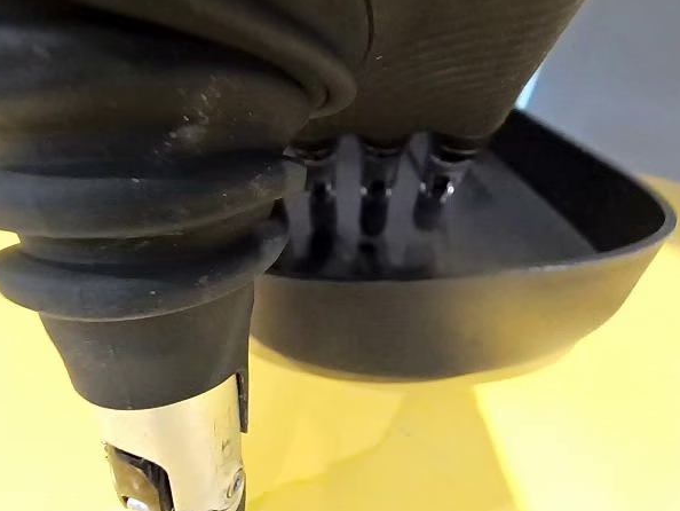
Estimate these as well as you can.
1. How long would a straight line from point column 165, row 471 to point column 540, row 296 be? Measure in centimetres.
10.5 cm
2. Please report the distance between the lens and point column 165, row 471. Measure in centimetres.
6.3 cm
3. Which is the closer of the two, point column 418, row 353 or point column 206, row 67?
point column 206, row 67
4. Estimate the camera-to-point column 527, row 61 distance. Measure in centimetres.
6.8 cm
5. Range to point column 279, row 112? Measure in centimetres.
5.5 cm
